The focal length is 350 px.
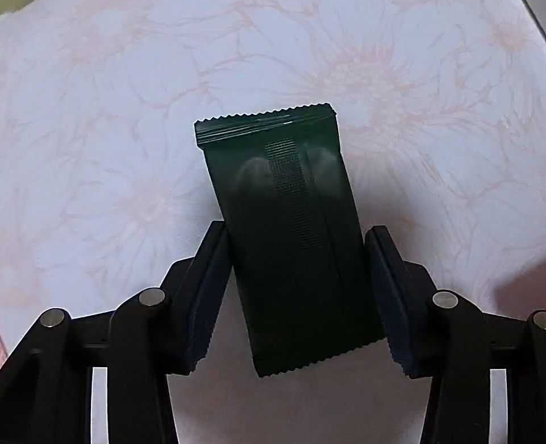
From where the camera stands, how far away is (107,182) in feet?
0.451

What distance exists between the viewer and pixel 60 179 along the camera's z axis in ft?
0.453

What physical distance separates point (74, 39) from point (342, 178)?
0.495ft

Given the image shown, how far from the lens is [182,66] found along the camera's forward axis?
13.9 cm

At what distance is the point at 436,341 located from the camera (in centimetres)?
6.7

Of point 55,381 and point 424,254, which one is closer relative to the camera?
point 55,381

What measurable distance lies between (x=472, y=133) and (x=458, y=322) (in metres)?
0.104

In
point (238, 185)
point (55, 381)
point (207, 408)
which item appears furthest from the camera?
point (207, 408)

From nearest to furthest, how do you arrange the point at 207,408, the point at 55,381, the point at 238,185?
the point at 55,381, the point at 238,185, the point at 207,408

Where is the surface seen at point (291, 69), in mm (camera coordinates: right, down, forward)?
(7, -64, 138)

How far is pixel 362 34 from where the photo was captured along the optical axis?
5.45 inches

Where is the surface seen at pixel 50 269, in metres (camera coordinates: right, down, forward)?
(-0.100, 0.027, 0.136)

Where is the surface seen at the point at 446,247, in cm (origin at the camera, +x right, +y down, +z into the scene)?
(7.1, 1.3, 13.2)

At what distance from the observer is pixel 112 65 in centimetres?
14.0

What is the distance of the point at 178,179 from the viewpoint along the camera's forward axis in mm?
137

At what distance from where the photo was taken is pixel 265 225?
104 mm

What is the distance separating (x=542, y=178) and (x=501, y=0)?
106 millimetres

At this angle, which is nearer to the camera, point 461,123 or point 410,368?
point 410,368

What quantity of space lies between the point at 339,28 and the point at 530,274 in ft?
0.486

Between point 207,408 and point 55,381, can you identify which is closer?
point 55,381

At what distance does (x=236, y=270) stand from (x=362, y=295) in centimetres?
3.9

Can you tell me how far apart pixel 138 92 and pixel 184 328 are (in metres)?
0.109

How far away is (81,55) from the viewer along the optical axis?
14.1 cm
